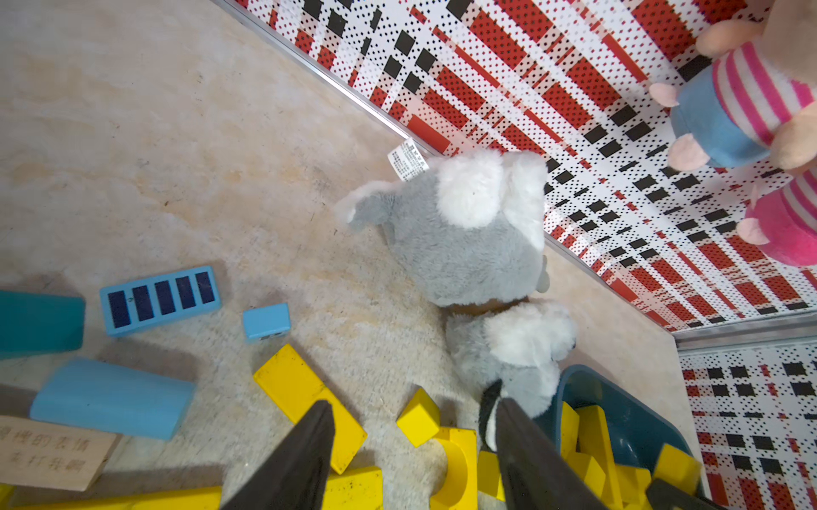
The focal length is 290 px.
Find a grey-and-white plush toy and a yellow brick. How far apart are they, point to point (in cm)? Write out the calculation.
Grey-and-white plush toy: at (461, 218), depth ≈ 23.2 cm
Yellow brick: at (418, 422), depth ≈ 24.6 cm
Offset across the image ≈ 16.5 cm
Depth offset = 24.6 − 23.2 = 1.4 cm
Distance = √(offset across the image² + depth offset²) = √(16.5² + 1.4²) = 16.6 cm
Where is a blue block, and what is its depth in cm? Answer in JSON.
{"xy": [98, 395], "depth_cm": 15.0}
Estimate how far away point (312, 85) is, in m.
0.338
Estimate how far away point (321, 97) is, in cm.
33.9
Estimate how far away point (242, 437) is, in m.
0.194
